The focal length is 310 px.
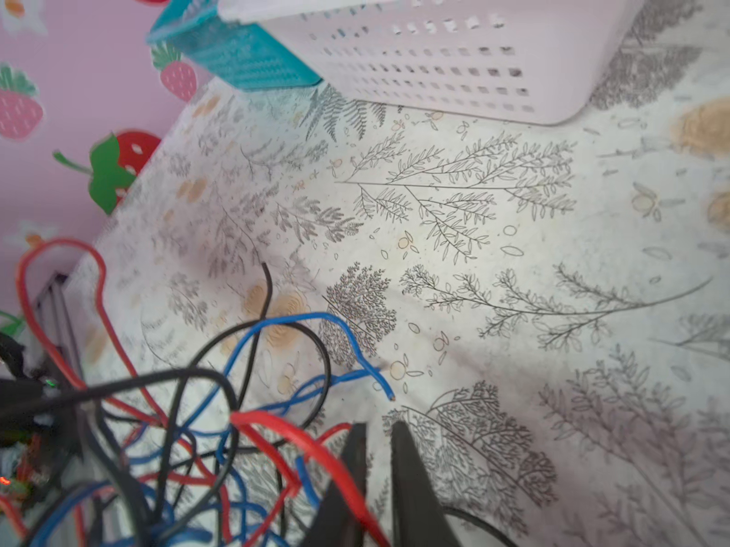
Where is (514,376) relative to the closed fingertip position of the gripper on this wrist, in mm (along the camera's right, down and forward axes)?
(62, -6, 37)

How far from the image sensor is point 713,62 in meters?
0.133

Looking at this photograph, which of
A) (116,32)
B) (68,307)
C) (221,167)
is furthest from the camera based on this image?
(116,32)

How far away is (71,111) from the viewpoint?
514 mm

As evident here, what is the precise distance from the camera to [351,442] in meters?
0.084

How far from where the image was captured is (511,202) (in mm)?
162

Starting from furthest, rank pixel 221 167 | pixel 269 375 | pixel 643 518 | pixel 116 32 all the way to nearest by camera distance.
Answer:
1. pixel 116 32
2. pixel 221 167
3. pixel 269 375
4. pixel 643 518

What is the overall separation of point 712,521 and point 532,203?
0.411ft

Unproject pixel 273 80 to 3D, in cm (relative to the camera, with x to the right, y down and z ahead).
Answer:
(-10.4, -20.7, 35.1)

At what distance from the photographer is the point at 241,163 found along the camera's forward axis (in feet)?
1.162

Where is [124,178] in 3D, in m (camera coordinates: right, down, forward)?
(-0.444, -0.165, 0.586)

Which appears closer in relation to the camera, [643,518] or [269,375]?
[643,518]

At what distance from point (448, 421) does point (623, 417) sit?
66 millimetres

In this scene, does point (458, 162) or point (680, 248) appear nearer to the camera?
point (680, 248)

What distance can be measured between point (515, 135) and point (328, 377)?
0.567 feet

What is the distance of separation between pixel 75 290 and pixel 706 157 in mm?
695

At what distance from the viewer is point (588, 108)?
0.158 m

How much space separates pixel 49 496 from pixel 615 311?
459 millimetres

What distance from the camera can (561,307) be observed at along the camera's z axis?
0.132 m

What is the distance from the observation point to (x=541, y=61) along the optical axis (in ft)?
0.387

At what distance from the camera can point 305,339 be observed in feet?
0.673

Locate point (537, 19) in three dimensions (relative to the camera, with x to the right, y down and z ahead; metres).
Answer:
(0.060, -0.082, 0.101)

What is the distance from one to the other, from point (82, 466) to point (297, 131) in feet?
1.145

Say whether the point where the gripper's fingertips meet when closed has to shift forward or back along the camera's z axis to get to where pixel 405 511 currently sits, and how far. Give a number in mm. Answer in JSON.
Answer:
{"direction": "back", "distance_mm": 33}

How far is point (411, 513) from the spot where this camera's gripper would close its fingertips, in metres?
0.034

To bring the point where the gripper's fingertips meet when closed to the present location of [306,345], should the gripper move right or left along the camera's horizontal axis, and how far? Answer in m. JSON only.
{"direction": "left", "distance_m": 0.041}

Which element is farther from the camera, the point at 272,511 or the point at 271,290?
the point at 271,290
